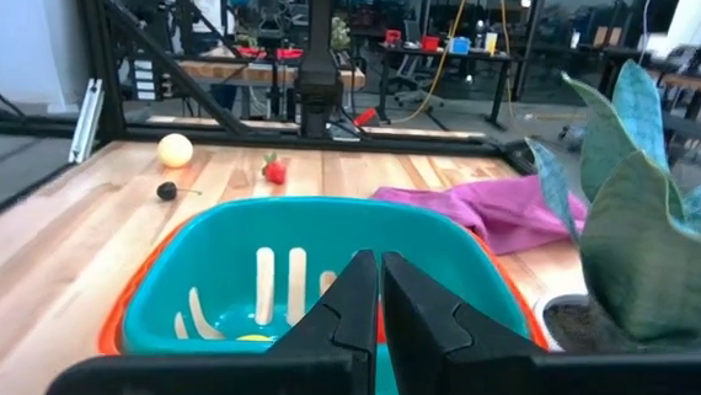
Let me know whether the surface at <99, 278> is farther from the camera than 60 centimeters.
No
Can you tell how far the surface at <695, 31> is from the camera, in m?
3.319
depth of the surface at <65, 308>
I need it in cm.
32.9
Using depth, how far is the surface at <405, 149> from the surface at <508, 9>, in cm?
389.4
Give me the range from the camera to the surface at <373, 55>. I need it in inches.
161.7
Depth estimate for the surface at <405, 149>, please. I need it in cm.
78.0
